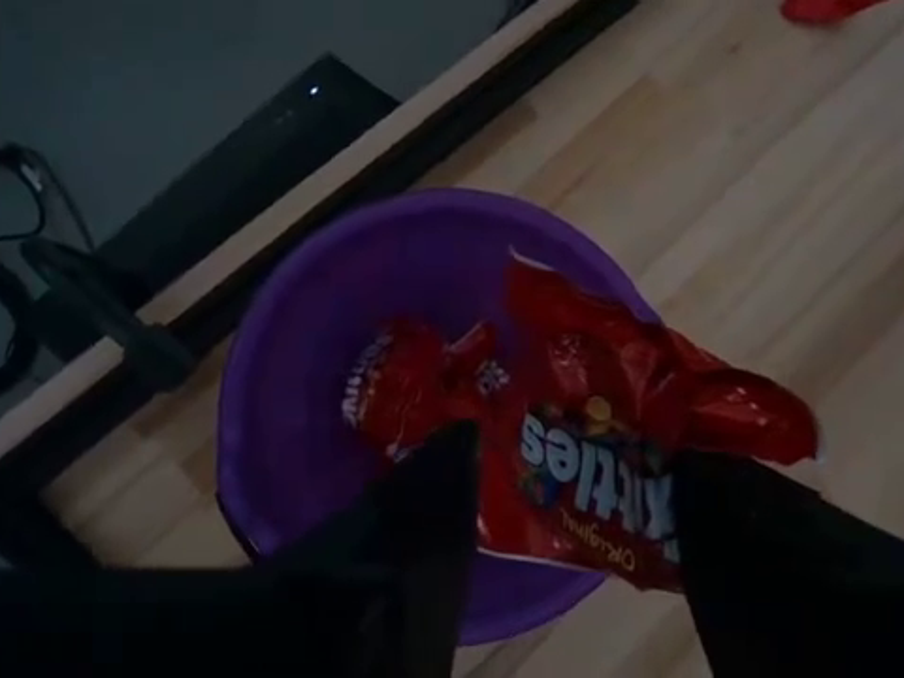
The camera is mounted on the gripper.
After a 20 cm push forward along its pointing axis, is the end effector still shy of the purple bucket at pixel (272, 403)?

No

How far must the arm move sideways so the gripper is aligned with the purple bucket at pixel (272, 403)?

Left 10.5 cm

